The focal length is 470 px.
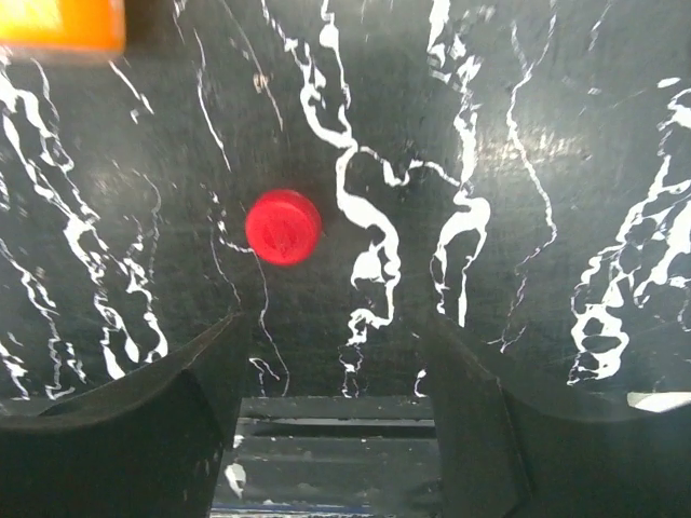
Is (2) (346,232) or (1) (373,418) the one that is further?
(1) (373,418)

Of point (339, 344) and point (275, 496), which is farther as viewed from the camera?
point (275, 496)

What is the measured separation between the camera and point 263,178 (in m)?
0.202

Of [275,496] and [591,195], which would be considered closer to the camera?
[591,195]

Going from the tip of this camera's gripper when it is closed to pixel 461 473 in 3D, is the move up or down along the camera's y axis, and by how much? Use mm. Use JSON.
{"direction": "down", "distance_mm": 26}

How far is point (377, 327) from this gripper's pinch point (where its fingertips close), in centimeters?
8.5

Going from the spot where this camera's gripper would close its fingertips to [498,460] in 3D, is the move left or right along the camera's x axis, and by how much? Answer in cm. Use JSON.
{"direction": "right", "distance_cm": 2.8}

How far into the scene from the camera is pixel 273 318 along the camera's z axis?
235 millimetres

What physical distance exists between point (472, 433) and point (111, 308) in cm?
21.0

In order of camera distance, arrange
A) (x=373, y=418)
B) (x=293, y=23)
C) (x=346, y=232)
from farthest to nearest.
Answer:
(x=373, y=418) > (x=346, y=232) > (x=293, y=23)

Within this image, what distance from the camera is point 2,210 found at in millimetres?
222

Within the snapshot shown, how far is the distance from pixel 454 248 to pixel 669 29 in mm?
110

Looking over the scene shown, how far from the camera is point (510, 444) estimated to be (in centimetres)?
7.1

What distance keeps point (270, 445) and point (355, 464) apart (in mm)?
53

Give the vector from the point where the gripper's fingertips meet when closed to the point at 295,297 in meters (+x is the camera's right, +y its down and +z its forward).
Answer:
(-0.021, -0.002, 0.079)

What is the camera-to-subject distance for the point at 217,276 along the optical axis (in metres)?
0.227

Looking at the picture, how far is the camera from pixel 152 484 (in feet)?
0.233

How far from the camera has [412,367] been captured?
0.240 metres

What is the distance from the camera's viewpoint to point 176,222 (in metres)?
0.216

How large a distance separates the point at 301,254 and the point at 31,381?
0.195 meters

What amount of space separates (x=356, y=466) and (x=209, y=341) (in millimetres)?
200

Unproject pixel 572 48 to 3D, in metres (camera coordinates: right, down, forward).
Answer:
(0.082, -0.076, 0.169)

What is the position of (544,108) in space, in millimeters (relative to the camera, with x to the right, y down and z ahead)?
(76, -57, 179)

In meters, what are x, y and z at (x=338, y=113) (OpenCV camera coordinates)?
(-0.003, -0.058, 0.187)

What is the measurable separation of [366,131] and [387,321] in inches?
3.61

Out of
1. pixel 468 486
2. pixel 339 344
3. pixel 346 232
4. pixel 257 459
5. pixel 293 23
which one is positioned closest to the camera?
pixel 468 486

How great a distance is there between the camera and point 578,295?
0.698 ft
